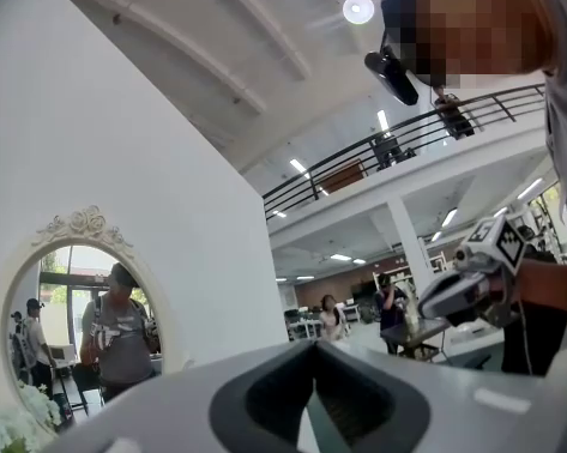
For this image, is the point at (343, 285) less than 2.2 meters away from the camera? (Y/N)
N
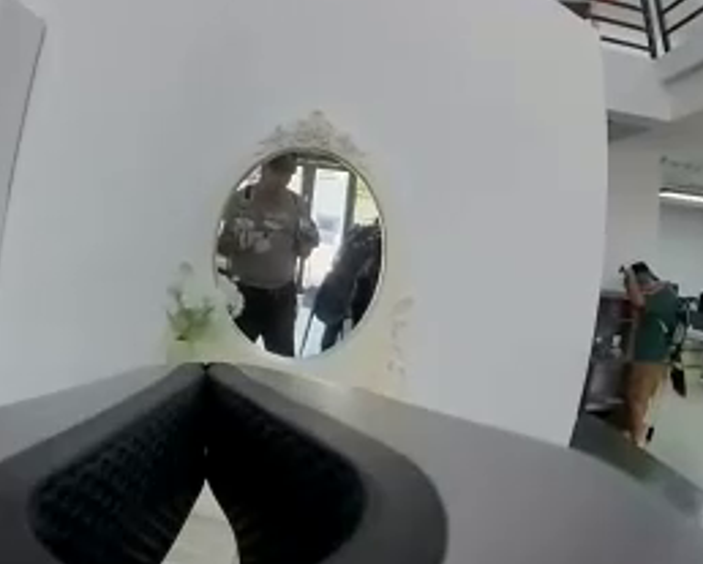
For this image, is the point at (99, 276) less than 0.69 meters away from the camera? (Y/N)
N
